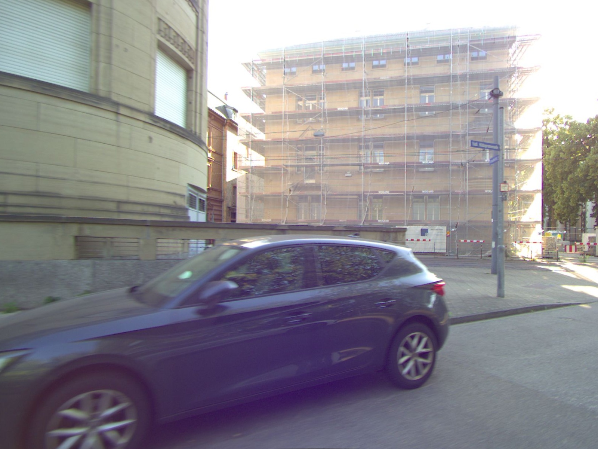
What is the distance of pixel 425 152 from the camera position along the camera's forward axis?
3075 centimetres

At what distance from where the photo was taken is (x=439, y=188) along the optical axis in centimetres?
2527

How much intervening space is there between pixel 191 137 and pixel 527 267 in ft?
45.7

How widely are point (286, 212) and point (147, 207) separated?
70.4 feet

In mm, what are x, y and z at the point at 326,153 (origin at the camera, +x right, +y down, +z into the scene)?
(2105, -5065, 27458)

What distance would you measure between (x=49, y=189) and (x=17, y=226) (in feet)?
2.86

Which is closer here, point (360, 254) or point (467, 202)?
point (360, 254)

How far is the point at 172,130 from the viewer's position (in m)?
9.32

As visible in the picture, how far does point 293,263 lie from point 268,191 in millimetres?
25767

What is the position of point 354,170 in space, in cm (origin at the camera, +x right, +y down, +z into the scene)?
(430, -405, 2843)

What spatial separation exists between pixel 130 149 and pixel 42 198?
1965mm

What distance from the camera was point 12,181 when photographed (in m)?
6.70

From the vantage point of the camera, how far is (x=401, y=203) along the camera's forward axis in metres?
27.4

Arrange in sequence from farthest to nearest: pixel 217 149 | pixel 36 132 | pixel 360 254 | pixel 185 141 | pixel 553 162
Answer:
pixel 553 162
pixel 217 149
pixel 185 141
pixel 36 132
pixel 360 254

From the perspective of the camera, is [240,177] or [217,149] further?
[217,149]

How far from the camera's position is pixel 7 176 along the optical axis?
6633mm

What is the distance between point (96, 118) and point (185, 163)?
8.44ft

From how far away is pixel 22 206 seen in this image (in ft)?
22.1

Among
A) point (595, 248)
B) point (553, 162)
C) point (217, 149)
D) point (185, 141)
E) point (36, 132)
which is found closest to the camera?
point (36, 132)

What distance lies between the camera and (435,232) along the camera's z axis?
24733mm

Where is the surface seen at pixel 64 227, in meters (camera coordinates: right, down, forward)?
(-4.10, 0.05, 6.73)

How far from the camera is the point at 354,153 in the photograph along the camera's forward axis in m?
28.5

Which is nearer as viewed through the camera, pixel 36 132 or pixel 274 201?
pixel 36 132
